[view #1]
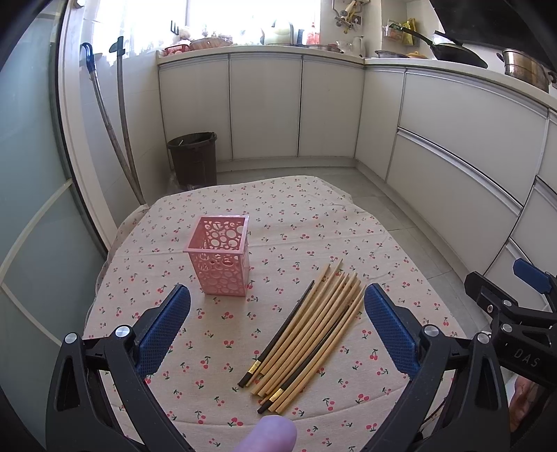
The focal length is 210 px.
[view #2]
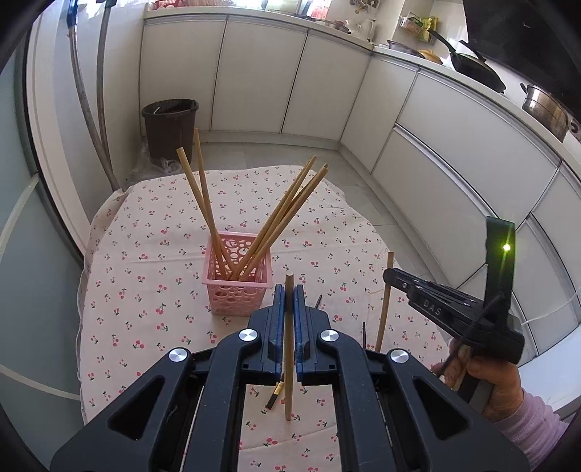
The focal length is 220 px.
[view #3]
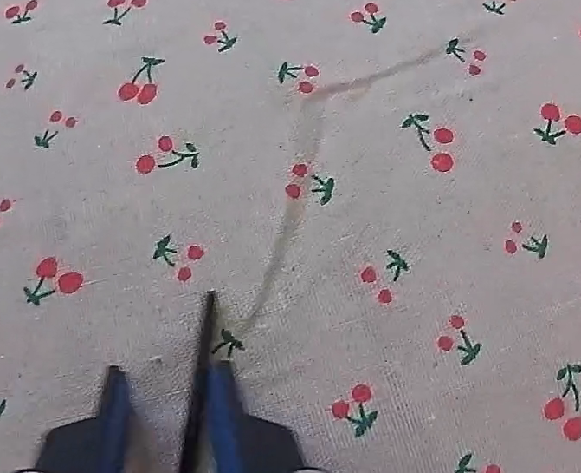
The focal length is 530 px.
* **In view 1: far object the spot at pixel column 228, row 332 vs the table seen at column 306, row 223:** table seen at column 306, row 223
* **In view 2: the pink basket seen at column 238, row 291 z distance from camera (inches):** 10.0
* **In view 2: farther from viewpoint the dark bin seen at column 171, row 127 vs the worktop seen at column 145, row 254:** dark bin
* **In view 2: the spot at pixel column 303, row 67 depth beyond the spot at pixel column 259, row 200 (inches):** 17.3
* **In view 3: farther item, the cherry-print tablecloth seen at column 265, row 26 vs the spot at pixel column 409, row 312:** cherry-print tablecloth seen at column 265, row 26
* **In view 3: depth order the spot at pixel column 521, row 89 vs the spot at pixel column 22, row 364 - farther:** spot at pixel column 521, row 89
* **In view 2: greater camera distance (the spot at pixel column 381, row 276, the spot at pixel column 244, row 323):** spot at pixel column 381, row 276
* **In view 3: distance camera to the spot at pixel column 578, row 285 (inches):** 5.0
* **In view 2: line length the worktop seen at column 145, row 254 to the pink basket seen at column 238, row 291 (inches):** 8.2
